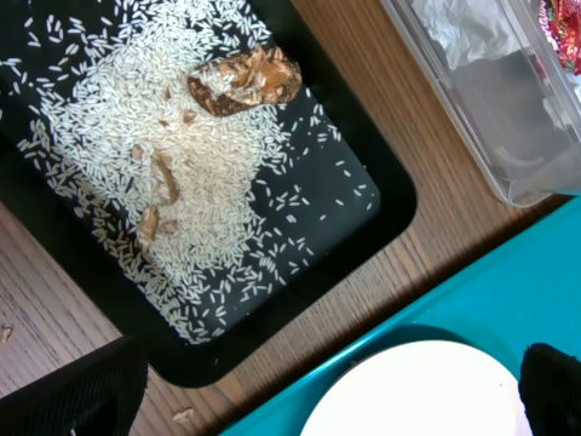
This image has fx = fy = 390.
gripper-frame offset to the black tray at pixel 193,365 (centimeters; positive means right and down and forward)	-8.8, +11.5, +10.6
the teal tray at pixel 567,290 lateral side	right
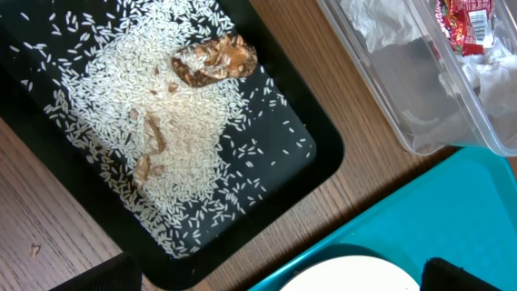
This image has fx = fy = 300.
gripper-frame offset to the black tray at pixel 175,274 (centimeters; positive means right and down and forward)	-8.8, +11.5, +10.6
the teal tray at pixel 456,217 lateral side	right
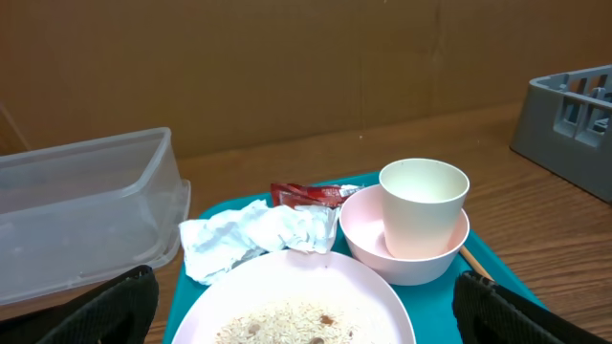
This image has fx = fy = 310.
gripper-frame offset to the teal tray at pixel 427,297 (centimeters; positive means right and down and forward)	+10.8, +14.8, +12.8
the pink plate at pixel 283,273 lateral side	left
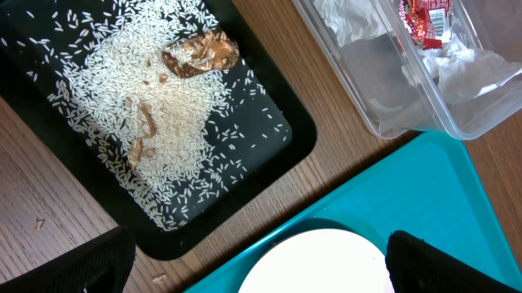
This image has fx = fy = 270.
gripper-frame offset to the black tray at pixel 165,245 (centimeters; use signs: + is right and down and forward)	-8.8, +11.5, +10.6
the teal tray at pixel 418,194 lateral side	right
